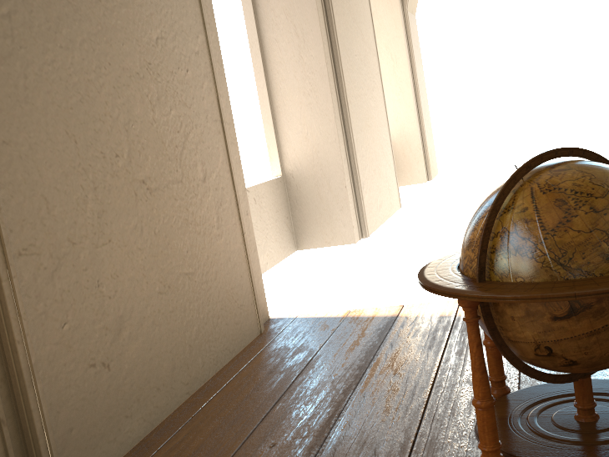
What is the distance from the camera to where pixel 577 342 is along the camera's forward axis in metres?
2.88

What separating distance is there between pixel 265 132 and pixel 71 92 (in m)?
6.55

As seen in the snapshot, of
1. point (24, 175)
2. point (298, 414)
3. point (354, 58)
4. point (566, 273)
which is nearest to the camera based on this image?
point (566, 273)

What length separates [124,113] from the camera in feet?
16.0

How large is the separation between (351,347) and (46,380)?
2.62 meters

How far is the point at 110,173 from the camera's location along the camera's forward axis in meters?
4.61

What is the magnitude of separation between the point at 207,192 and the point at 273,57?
5.20m

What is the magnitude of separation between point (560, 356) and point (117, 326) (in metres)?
2.63

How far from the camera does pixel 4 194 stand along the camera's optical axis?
3655mm

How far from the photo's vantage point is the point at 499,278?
2.96m

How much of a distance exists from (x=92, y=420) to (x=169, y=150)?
2.12 metres

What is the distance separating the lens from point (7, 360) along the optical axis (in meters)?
3.60

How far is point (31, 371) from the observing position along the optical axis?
12.0 ft

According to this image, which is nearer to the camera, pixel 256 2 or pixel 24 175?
pixel 24 175

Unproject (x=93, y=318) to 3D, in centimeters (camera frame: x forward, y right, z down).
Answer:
(423, -122, 52)

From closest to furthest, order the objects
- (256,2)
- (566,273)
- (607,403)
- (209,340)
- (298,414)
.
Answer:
1. (566,273)
2. (607,403)
3. (298,414)
4. (209,340)
5. (256,2)

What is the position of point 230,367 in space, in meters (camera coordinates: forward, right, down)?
(5.76, -0.58, 1.09)

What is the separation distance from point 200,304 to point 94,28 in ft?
6.97

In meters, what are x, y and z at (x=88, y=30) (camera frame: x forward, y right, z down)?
(4.58, -1.34, -1.23)

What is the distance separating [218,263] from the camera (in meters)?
5.98

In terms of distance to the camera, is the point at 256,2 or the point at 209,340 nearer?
the point at 209,340

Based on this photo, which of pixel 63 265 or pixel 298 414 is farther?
pixel 298 414

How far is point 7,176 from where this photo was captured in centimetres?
369
